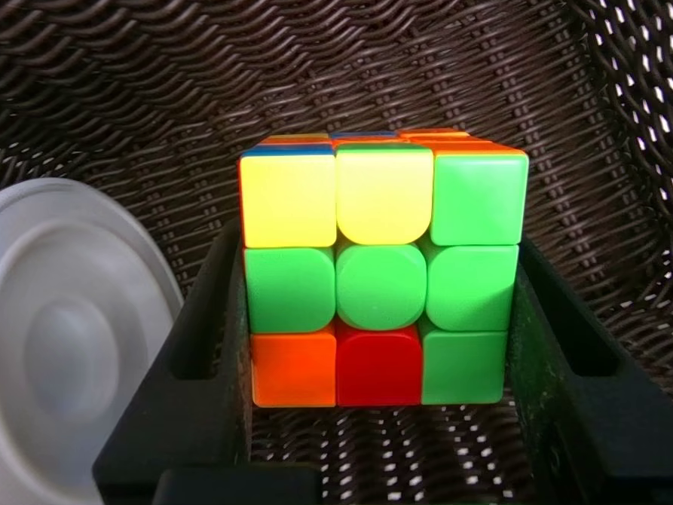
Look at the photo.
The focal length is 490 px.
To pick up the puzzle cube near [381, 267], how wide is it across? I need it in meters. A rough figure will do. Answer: 0.02 m
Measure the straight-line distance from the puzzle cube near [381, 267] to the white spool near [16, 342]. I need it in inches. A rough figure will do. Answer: 3 in
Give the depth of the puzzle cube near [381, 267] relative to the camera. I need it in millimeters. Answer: 106 mm
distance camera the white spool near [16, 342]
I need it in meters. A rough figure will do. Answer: 0.11 m
